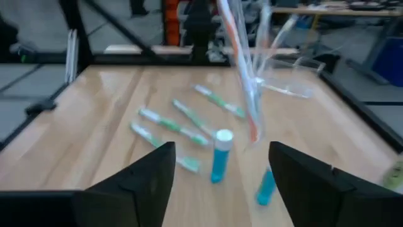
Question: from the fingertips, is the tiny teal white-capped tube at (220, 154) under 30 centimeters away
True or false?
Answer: true

